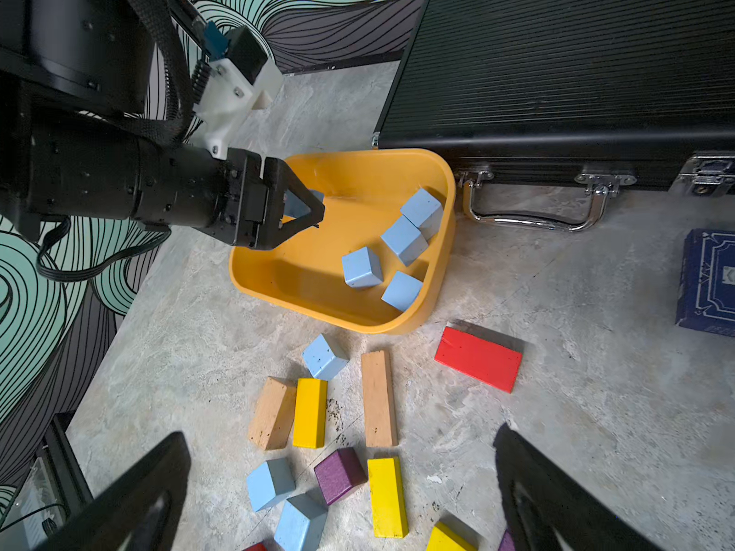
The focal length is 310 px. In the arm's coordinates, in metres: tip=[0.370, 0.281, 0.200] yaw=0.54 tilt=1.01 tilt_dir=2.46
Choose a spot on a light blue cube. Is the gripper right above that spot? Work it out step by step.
Light blue cube: at (303, 515)
Going straight down, the gripper lands at: (452, 442)
Gap right in the picture ≈ -0.123 m
Gap up in the picture ≈ -0.052 m
Picture right, in the arm's axes = (cos(yaw), sin(yaw)) = (cos(0.54), sin(0.54)) = (0.858, 0.514)
Picture up, in the arm's axes = (-sin(yaw), cos(yaw)) = (-0.514, 0.858)
Move = gap right × picture right + gap up × picture up = -0.123 × (0.858, 0.514) + (-0.052) × (-0.514, 0.858) = (-0.079, -0.108) m
Goal = tip + move = (0.370, 0.281) + (-0.079, -0.108) = (0.291, 0.173) m
Length of the move = √((-0.079)² + (-0.108)²) = 0.134 m
Lined up (within 0.02 m)? 0.134 ≥ 0.02, so no
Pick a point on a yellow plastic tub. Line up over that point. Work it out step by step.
Yellow plastic tub: at (368, 182)
Going straight down, the gripper lands at: (452, 442)
Gap right in the picture ≈ -0.046 m
Gap up in the picture ≈ 0.241 m
Picture right, in the arm's axes = (cos(yaw), sin(yaw)) = (cos(0.54), sin(0.54)) = (0.858, 0.514)
Picture up, in the arm's axes = (-sin(yaw), cos(yaw)) = (-0.514, 0.858)
Move = gap right × picture right + gap up × picture up = -0.046 × (0.858, 0.514) + 0.241 × (-0.514, 0.858) = (-0.163, 0.183) m
Goal = tip + move = (0.370, 0.281) + (-0.163, 0.183) = (0.207, 0.464) m
Length of the move = √((-0.163)² + 0.183²) = 0.245 m
Lined up to begin with (within 0.02 m)? 0.245 ≥ 0.02, so no
